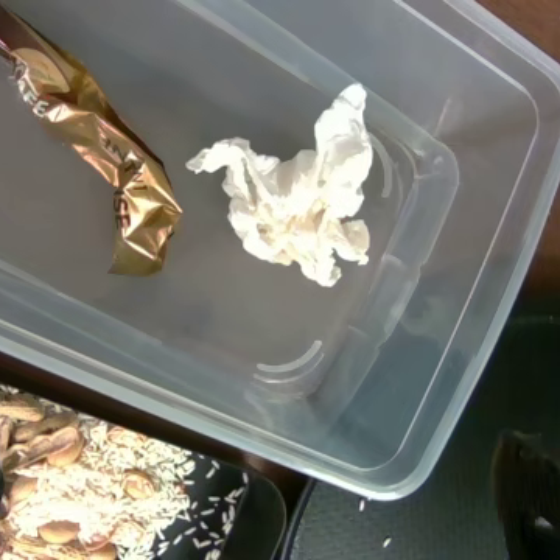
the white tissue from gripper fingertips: 6.5 inches
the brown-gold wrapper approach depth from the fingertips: 6.7 inches
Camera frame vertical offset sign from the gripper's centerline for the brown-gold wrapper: Up
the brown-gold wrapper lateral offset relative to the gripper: Left: 3.4 inches
